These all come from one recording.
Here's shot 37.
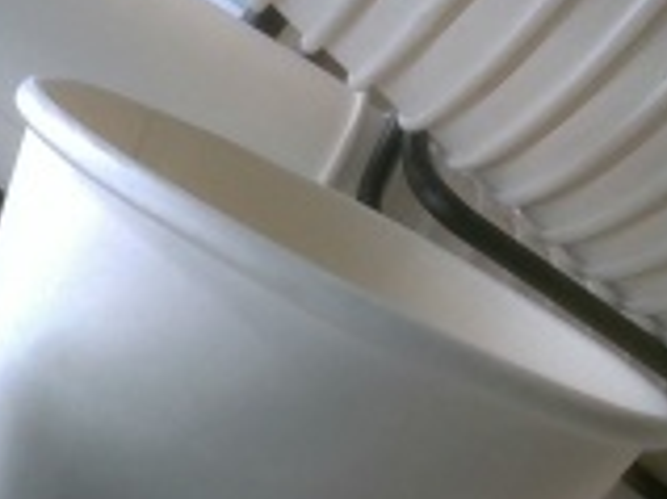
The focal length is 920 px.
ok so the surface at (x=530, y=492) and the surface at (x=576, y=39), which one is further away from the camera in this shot The surface at (x=576, y=39).
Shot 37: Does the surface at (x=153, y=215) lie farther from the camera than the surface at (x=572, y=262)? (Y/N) N.
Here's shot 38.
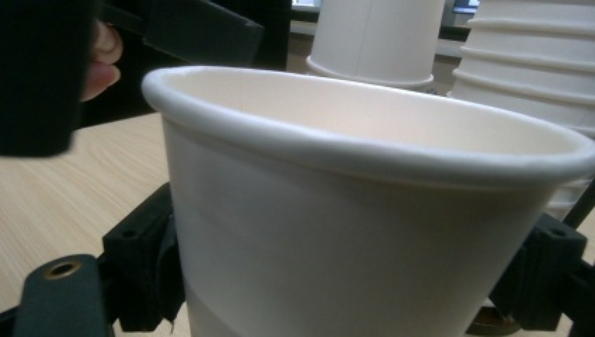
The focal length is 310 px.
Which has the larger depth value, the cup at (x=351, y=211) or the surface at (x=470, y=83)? The surface at (x=470, y=83).
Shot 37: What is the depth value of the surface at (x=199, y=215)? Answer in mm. Approximately 76 mm.
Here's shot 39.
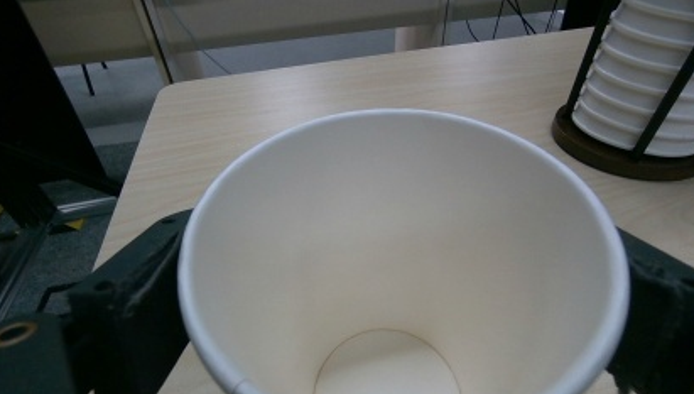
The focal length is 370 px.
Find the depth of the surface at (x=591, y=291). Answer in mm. Approximately 66 mm.
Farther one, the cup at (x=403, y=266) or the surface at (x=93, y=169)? The surface at (x=93, y=169).
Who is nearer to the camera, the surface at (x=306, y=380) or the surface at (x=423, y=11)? The surface at (x=306, y=380).
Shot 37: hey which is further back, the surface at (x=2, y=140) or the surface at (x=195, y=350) The surface at (x=2, y=140).
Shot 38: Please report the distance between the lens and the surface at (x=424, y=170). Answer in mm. Approximately 35 mm.
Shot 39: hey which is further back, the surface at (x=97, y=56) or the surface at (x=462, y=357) The surface at (x=97, y=56).
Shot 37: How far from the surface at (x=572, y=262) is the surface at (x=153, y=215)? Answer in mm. Approximately 141 mm.
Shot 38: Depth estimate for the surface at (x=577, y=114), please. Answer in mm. Approximately 135 mm.
